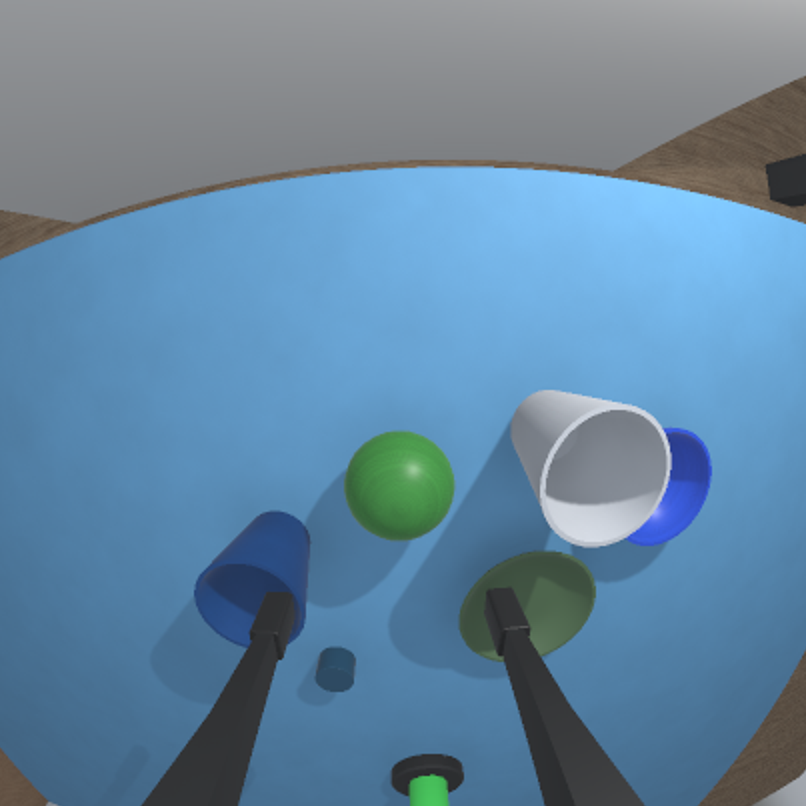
<question>Which is nearer to the fingertips of the gripper, the cup at <247, 585> or the cylinder at <337, 669>?
[A] the cup
[B] the cylinder</question>
<answer>A</answer>
<question>What is the depth gap between the gripper fingertips and the bowl at <543, 597>, along the approach direction only?
[A] 33.6 cm
[B] 17.8 cm
[C] 63.2 cm</question>
<answer>B</answer>
<question>How far are the fingers' ends from the bowl at <681, 491>?
[A] 29.9 cm
[B] 58.5 cm
[C] 223.1 cm
[D] 114.2 cm</question>
<answer>A</answer>
<question>In this image, how far are the gripper's fingertips from the cup at <591, 465>?
[A] 11.1 cm
[B] 20.1 cm
[C] 36.5 cm</question>
<answer>B</answer>
<question>Determine the lateral and vertical displacement of the end effector required to align it with the ball at <399, 485> in the tool frame. Use centimetres.</question>
<answer>0.6 cm right, then 0.8 cm up</answer>
<question>how far in front of the tool tip is pixel <517, 511>, along the approach
[A] 29.9 cm
[B] 17.9 cm
[C] 10.7 cm</question>
<answer>B</answer>
